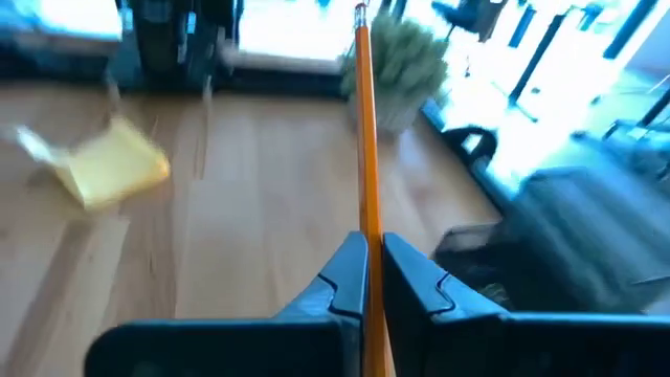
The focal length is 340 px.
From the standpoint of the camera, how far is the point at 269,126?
42.4 centimetres

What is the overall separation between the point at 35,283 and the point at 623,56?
4740 mm

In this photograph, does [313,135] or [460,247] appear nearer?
[460,247]

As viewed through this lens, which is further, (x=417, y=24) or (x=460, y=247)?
(x=417, y=24)

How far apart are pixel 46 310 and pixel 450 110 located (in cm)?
49.6

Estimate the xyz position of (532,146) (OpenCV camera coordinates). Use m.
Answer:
(1.333, -0.300, 2.370)

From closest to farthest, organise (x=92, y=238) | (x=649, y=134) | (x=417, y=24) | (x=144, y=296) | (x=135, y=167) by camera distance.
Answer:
(x=144, y=296) → (x=92, y=238) → (x=135, y=167) → (x=417, y=24) → (x=649, y=134)

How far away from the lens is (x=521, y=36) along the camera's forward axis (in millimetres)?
3180

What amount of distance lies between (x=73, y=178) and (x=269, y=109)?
0.240 metres

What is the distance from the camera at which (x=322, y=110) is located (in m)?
0.478

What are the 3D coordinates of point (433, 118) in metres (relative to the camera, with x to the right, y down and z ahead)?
(0.134, -0.102, 0.498)

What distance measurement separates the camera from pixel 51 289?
228 millimetres

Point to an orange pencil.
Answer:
(366, 126)

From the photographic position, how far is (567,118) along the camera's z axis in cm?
287.6

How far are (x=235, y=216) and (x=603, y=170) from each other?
9.044ft

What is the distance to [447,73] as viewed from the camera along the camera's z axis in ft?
1.315

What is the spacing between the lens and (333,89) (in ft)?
1.648

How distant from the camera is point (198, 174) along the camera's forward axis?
339 millimetres
